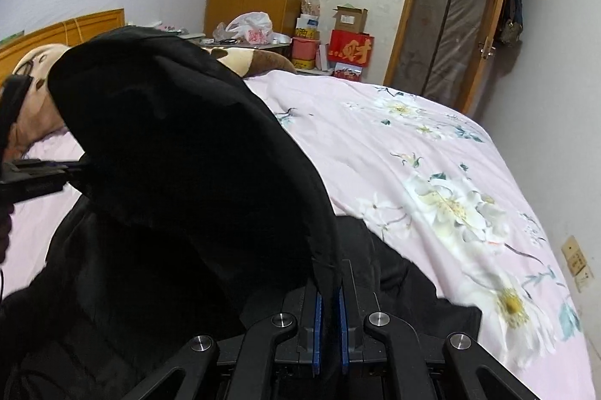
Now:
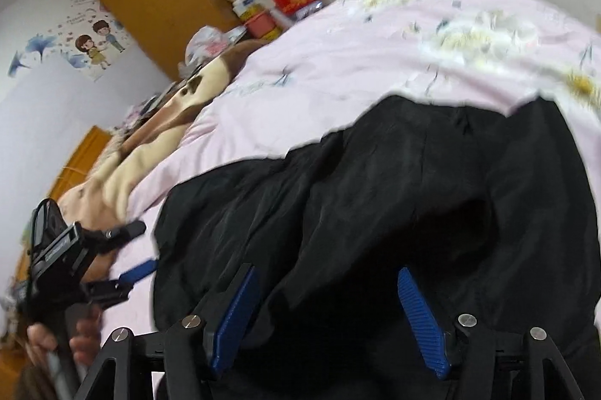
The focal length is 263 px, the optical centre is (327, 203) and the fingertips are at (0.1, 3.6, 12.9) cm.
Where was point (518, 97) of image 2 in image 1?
[453, 282]
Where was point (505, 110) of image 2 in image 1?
[438, 289]
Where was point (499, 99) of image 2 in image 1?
[437, 274]
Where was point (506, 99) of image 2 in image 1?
[443, 278]
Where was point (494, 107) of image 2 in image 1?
[431, 279]
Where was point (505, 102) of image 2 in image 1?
[440, 281]
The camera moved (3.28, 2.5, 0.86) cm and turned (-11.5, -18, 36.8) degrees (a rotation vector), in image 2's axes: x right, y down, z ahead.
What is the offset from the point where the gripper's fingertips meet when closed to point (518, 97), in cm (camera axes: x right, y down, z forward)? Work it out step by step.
In image 1: (453, 282)
Lens distortion: too large to triangulate
Depth ≈ 20.9 cm
Right of the camera ≈ 20.5 cm
Down from the camera ≈ -11.4 cm
From the fingertips = (right, down, depth) − fingertips = (20.5, -11.4, 20.9) − (0.1, 3.6, 12.9) = (20.4, -15.0, 8.0) cm
If I closed now, would that point be between the fingertips? no
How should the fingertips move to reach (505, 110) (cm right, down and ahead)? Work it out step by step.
In image 1: (438, 289)
Lens distortion: too large to triangulate
Depth ≈ 22.7 cm
Right of the camera ≈ 19.7 cm
Down from the camera ≈ -10.3 cm
From the fingertips = (right, down, depth) − fingertips = (19.7, -10.3, 22.7) − (0.1, 3.6, 12.9) = (19.6, -13.9, 9.8) cm
If I closed now, would that point be between the fingertips? no
